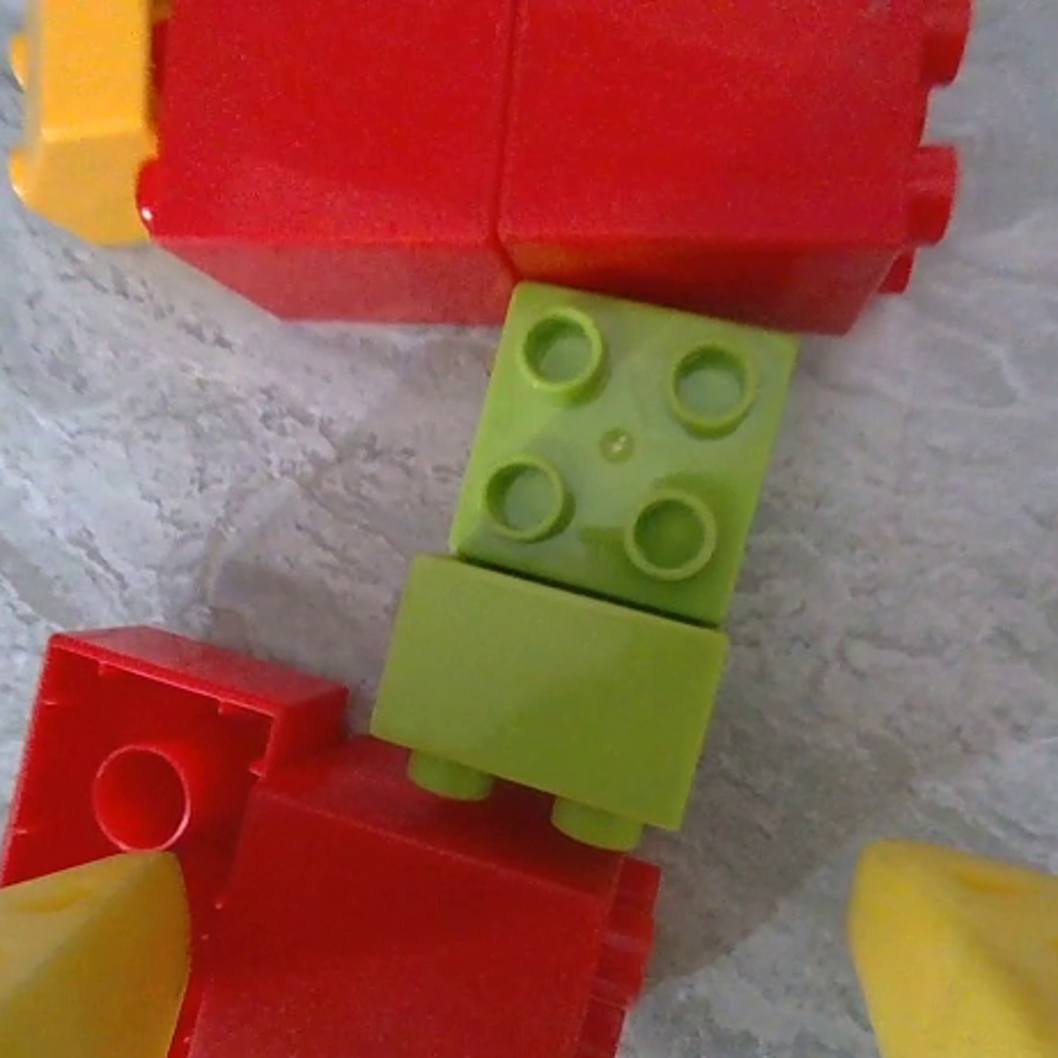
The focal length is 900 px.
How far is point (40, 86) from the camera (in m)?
0.099
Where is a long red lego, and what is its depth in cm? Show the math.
Pixel: (423, 946)
Endpoints: (223, 897), (634, 993)
Size in pixels = √((634 − 223)² + (993 − 897)²) = 422 px
Real size ≈ 4.4 cm
Distance from the camera = focal length × real size / size in pixels = 900 × 4.4 / 422 = 9.4 cm
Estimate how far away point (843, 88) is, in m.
0.082
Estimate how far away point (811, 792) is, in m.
0.110
